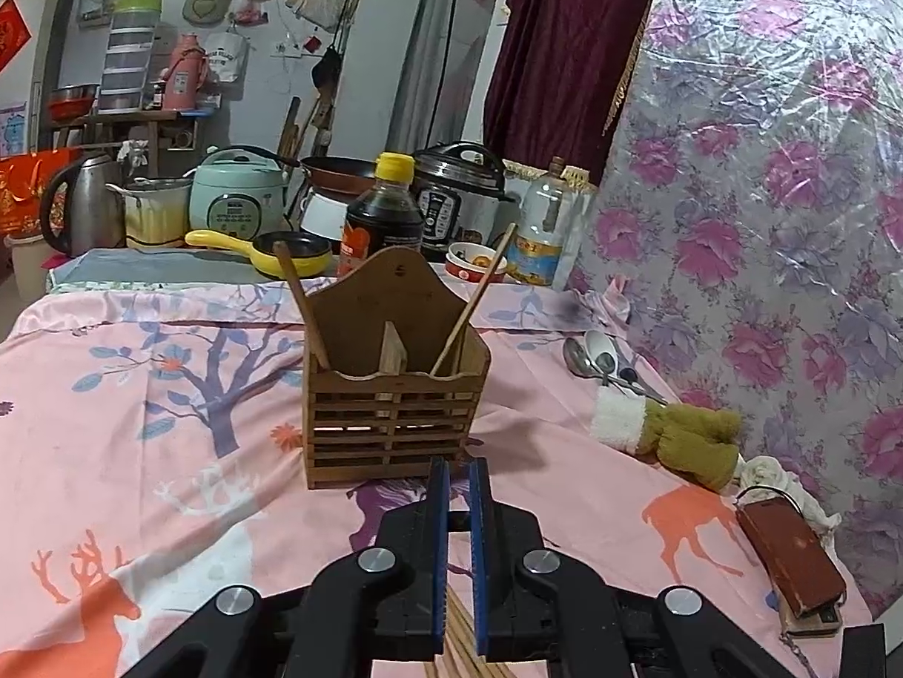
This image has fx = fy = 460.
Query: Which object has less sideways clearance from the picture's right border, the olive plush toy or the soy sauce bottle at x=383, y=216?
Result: The olive plush toy.
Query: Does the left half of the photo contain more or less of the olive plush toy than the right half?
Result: Less.
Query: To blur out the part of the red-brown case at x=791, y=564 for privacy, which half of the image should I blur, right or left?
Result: Right.
